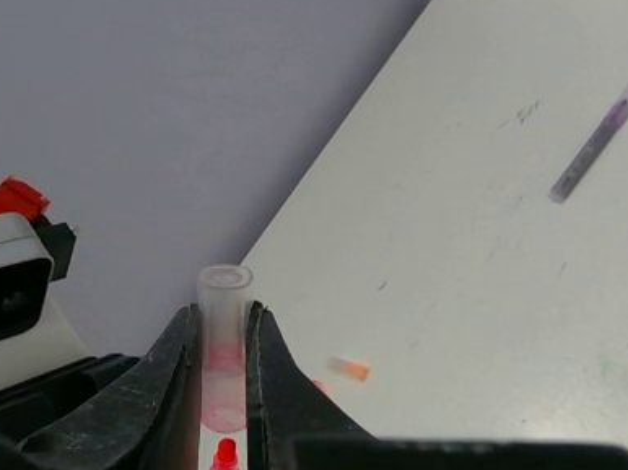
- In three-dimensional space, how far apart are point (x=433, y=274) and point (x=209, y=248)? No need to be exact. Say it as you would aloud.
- thirty-one centimetres
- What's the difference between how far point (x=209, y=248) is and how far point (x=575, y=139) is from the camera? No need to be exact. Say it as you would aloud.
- twenty centimetres
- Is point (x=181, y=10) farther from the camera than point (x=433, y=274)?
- yes
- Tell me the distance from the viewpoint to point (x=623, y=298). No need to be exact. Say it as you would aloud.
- forty-eight centimetres
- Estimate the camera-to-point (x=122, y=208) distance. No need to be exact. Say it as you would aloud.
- seventy-one centimetres
